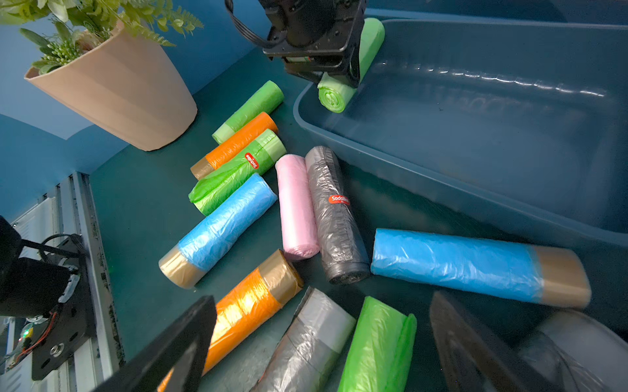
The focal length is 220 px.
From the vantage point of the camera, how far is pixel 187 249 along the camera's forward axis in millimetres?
263

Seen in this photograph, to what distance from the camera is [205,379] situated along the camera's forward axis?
0.743 ft

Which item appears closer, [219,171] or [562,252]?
[562,252]

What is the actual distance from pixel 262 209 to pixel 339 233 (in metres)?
0.122

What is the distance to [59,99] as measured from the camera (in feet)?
1.151

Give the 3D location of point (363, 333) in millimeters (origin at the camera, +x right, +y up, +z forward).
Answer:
(42, -111, 180)

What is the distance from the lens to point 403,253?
7.86 inches

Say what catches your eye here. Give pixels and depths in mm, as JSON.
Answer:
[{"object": "bright green roll", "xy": [377, 342], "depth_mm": 172}, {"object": "grey roll", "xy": [306, 342], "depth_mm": 182}]

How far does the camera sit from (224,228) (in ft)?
0.907

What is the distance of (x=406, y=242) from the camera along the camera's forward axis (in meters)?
0.204

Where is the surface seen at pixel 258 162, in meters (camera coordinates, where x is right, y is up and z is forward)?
(-0.082, 0.036, 0.331)

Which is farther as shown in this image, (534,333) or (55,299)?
(55,299)

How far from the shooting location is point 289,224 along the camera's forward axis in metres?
0.256

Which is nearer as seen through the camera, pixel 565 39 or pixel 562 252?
pixel 562 252

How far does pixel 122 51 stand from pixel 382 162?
0.432 metres

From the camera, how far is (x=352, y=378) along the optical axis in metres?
0.166

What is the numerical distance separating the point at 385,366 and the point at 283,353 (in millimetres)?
82

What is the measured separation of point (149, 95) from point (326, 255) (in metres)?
0.432
